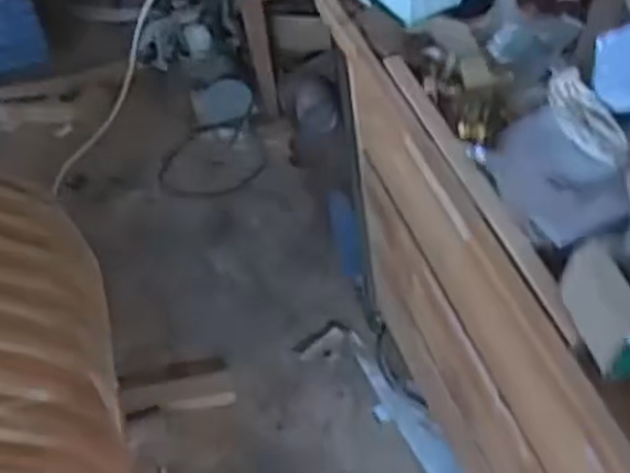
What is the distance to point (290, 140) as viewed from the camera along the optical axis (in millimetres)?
2231

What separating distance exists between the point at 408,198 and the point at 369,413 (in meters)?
0.632

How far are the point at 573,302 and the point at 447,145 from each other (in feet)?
0.908

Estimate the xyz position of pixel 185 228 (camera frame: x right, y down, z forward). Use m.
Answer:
(-0.302, -0.012, 2.042)

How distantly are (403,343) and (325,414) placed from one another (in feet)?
0.788

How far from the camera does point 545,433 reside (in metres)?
0.939

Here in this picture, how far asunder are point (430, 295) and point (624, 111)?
428 millimetres

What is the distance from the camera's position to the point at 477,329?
1.079m

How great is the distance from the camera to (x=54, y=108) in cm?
235.8

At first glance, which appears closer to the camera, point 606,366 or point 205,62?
point 606,366

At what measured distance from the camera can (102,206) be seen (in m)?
2.118

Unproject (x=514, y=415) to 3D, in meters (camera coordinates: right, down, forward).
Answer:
(0.264, 0.236, 1.032)

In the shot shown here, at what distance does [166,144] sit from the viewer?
2.232 m

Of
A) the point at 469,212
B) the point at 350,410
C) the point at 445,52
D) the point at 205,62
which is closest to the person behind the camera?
the point at 469,212

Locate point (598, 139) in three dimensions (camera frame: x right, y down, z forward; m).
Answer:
(0.337, -0.113, 0.947)

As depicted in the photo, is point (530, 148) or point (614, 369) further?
point (530, 148)

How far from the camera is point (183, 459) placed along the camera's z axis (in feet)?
5.517

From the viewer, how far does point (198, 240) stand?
2.009m

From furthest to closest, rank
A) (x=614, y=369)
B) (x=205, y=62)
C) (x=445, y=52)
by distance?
(x=205, y=62)
(x=445, y=52)
(x=614, y=369)

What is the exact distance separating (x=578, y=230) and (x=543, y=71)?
10.68 inches

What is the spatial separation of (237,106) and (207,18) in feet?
0.827

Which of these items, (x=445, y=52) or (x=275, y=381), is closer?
(x=445, y=52)

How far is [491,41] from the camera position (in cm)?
111.1
